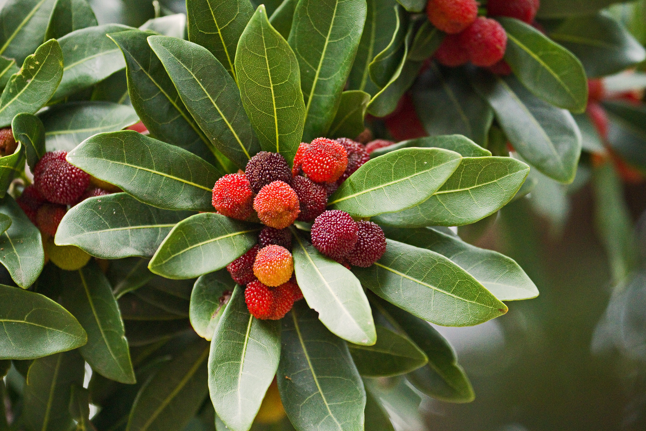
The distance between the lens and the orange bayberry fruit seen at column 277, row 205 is 22.5 centimetres.
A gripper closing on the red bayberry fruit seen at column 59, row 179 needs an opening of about 2.0 centimetres.
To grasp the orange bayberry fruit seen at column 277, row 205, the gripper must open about 1.6 centimetres.
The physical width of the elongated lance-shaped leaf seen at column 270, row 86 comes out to 2.1 centimetres.
